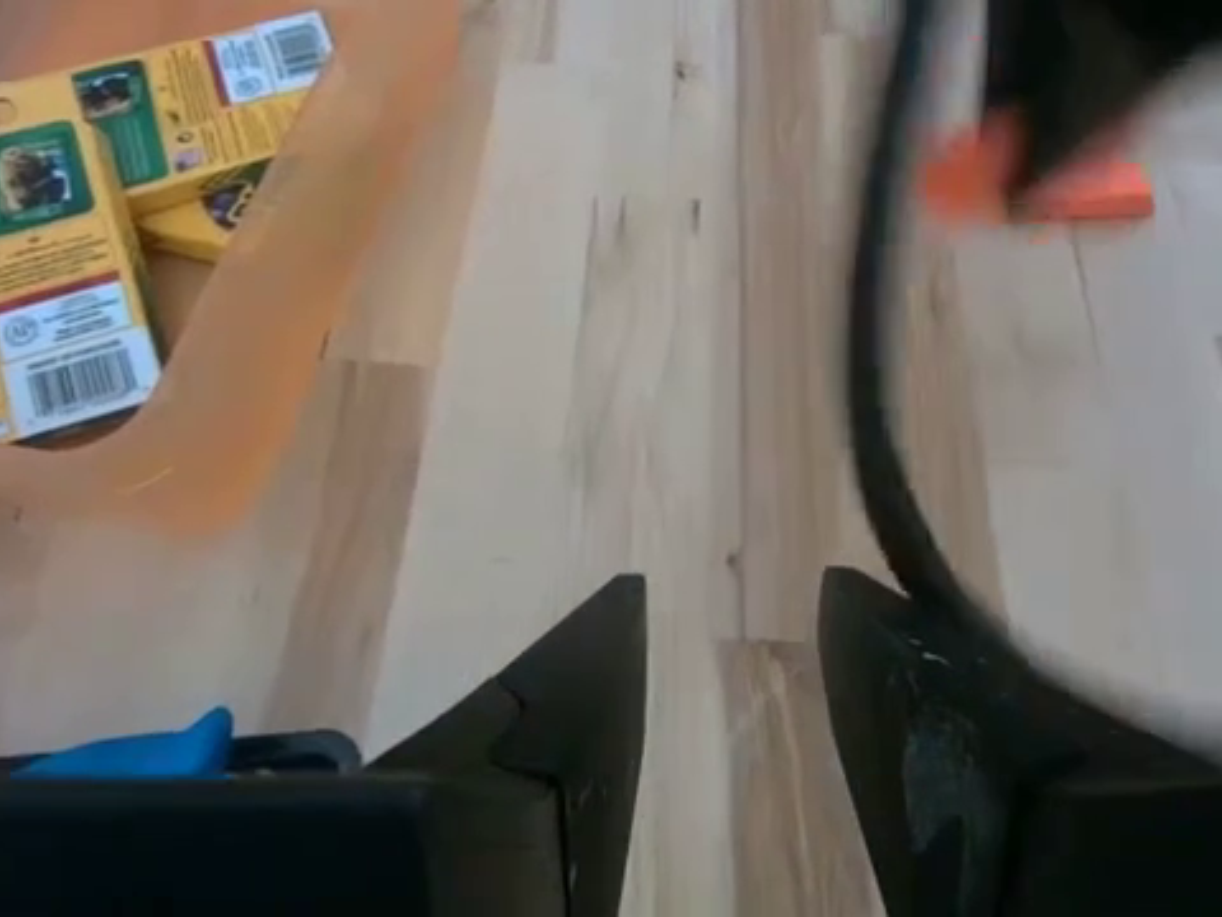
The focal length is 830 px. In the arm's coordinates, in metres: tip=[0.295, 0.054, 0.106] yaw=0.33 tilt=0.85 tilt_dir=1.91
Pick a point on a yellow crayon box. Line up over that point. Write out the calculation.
Yellow crayon box: at (8, 281)
Where the gripper would land: (709, 761)
Offset right in the picture ≈ -0.213 m
Offset up in the picture ≈ 0.132 m
Picture right, in the arm's axes = (cos(yaw), sin(yaw)) = (cos(0.33), sin(0.33)) = (0.946, 0.324)
Picture up, in the arm's axes = (-sin(yaw), cos(yaw)) = (-0.324, 0.946)
Move = offset right × picture right + offset up × picture up = -0.213 × (0.946, 0.324) + 0.132 × (-0.324, 0.946) = (-0.244, 0.056) m
Target = tip + move = (0.295, 0.054) + (-0.244, 0.056) = (0.051, 0.110) m
Distance to move = √((-0.244)² + 0.056²) = 0.250 m
Lined up before the move (within 0.02 m)? 0.250 ≥ 0.02, so no
